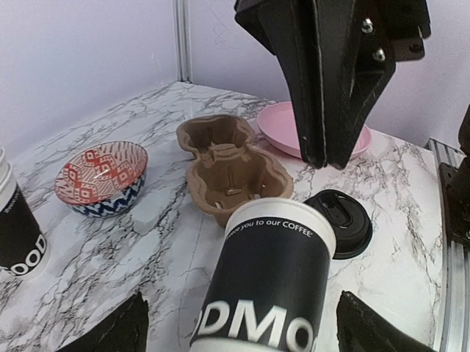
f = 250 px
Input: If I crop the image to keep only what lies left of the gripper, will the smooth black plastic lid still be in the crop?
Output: No
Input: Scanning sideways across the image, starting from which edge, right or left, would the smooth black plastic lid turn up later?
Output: Left
